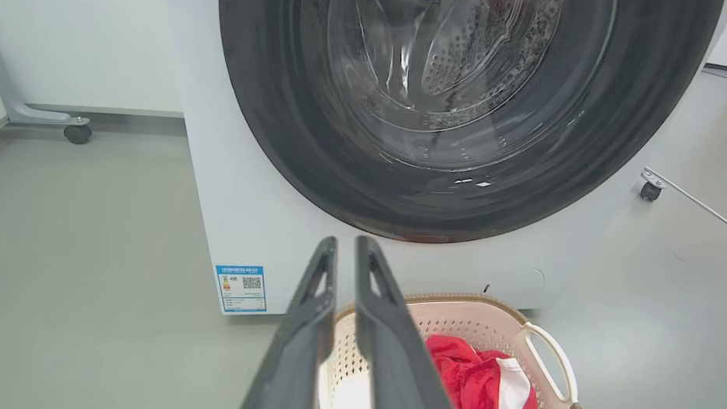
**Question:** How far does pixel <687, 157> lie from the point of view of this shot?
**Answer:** 1478 millimetres

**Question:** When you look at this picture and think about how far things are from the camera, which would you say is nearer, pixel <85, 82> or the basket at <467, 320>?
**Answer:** the basket at <467, 320>

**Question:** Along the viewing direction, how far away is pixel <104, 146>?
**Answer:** 1034 millimetres

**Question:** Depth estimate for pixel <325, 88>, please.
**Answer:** 404 millimetres

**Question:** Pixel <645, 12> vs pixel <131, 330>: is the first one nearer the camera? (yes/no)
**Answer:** yes

